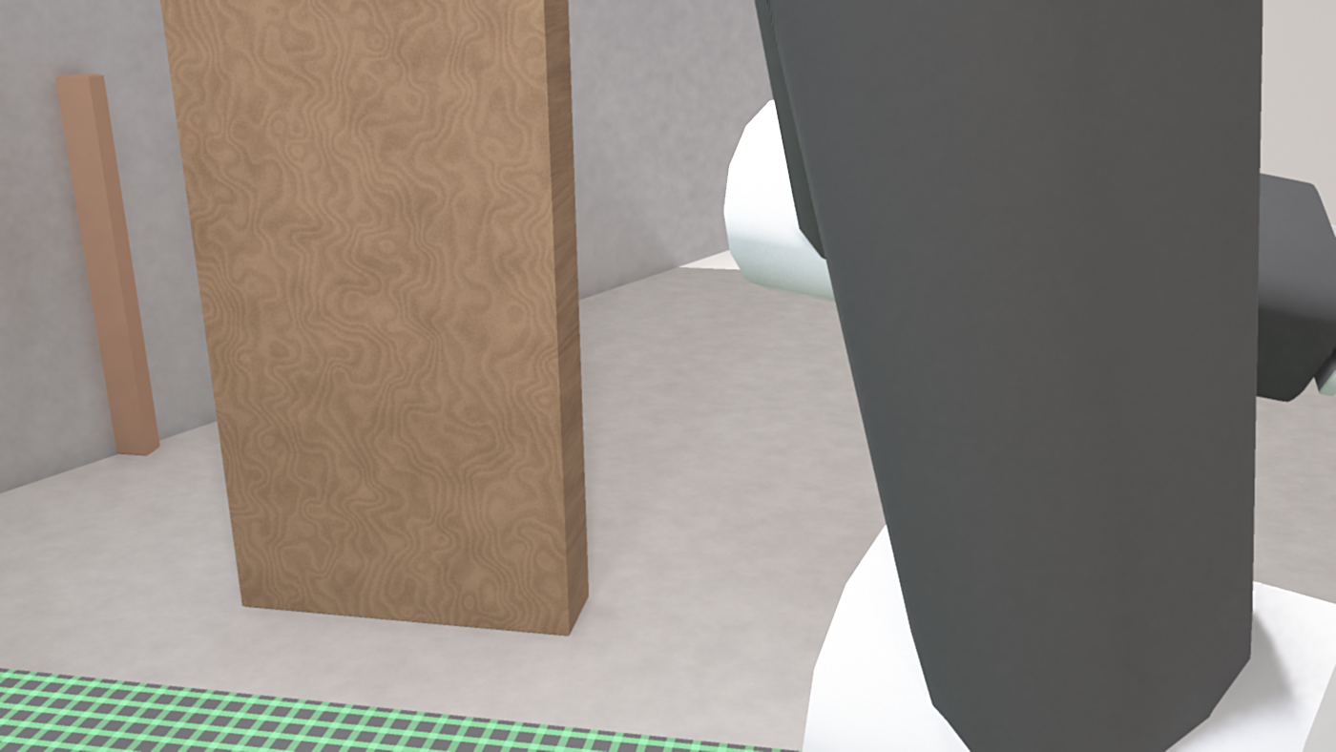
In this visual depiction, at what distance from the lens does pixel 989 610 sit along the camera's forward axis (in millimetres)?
205

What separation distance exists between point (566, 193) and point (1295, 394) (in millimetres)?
1568

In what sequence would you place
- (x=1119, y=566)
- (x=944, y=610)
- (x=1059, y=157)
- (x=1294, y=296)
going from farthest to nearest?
(x=1294, y=296) > (x=944, y=610) > (x=1119, y=566) > (x=1059, y=157)

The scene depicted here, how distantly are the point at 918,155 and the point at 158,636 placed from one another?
88.73 inches

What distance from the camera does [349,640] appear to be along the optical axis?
215.8 cm

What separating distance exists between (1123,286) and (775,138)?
0.350 metres

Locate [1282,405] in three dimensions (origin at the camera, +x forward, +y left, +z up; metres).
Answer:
(3.130, -1.471, -0.070)

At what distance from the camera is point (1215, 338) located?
0.566 ft

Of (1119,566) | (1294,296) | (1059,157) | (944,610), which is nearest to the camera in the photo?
(1059,157)

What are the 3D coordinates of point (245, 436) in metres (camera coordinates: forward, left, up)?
(2.147, 0.694, -0.100)

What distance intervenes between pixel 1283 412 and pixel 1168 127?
3.249m

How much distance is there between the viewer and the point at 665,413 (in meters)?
3.118

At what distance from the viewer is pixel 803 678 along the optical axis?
2.037 meters

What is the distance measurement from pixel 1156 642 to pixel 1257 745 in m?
0.030

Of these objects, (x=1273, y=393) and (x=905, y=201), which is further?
(x=1273, y=393)

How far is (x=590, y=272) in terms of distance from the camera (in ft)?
13.286

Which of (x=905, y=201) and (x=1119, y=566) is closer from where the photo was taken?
(x=905, y=201)

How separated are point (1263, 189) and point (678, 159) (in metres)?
3.828

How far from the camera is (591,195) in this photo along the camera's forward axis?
13.058ft

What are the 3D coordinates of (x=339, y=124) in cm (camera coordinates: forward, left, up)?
(193.7, 48.7, 37.3)

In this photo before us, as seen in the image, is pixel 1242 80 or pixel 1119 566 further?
pixel 1119 566

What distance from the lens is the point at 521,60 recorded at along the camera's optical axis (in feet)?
6.083

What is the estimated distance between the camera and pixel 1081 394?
0.171 m
